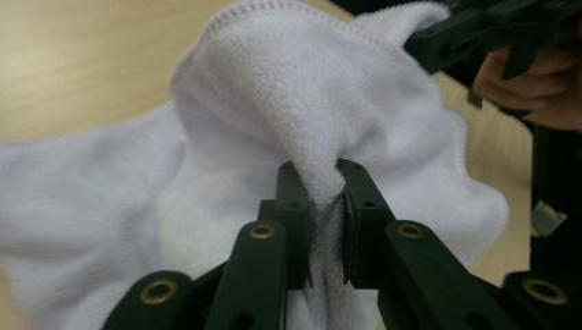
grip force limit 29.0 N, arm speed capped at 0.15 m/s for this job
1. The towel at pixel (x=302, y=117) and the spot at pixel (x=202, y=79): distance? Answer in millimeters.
39
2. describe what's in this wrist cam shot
A black gripper is pinching a white cloth over a light wood-look table, with a hand and another black device at the upper right.
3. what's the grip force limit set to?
29.0 N
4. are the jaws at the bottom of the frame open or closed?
closed on the fabric
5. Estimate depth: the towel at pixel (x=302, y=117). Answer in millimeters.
87
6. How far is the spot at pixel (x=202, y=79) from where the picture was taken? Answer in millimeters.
101
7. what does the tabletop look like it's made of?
It looks like light wood or a wood-effect laminate.
